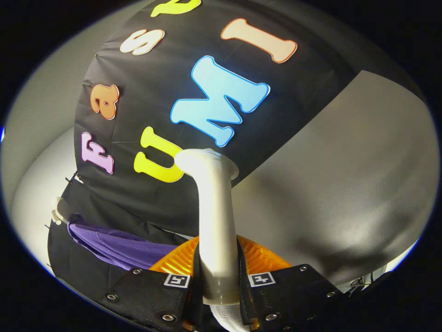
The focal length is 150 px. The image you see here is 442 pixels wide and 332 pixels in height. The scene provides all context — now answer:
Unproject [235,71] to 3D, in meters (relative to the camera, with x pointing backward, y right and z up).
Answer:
(-0.454, 0.057, 0.401)

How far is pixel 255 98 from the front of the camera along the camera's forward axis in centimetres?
50.9

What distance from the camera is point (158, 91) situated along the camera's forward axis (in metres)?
0.52

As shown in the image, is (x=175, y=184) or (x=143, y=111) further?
(x=175, y=184)

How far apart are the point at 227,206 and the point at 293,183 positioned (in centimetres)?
17.6

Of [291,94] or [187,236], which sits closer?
[291,94]

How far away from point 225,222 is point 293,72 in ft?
2.05

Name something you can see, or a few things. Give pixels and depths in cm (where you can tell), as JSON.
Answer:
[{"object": "pale wall", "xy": [39, 184]}, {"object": "purple garment", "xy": [117, 246]}, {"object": "white ribbed hose", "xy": [229, 318]}, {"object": "black cloth wall", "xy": [158, 106], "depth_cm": 56.4}, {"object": "grey panel", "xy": [347, 184], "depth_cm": 15.7}]

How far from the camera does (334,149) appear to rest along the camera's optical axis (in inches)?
7.73

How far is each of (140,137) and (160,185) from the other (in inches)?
13.02

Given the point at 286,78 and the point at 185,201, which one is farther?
the point at 185,201

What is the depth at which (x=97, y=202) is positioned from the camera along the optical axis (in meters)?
0.91

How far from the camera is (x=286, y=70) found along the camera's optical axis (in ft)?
1.38

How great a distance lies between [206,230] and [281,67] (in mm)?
625

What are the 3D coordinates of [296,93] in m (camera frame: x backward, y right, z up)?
(-0.469, 0.294, 0.328)

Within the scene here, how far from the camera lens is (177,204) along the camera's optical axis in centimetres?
86.8

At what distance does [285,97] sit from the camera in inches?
19.31

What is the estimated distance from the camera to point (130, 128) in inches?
25.17
